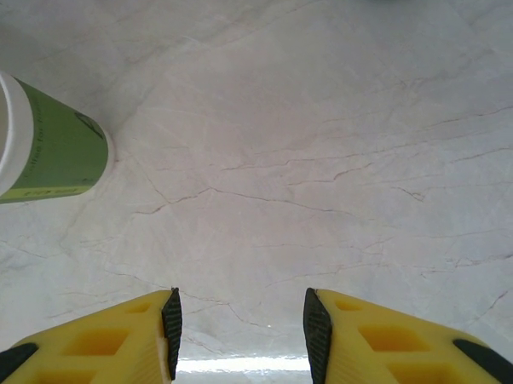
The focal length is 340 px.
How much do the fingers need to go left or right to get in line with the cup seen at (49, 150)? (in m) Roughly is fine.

0.11m to the left.

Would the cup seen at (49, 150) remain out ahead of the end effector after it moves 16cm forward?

Nope.

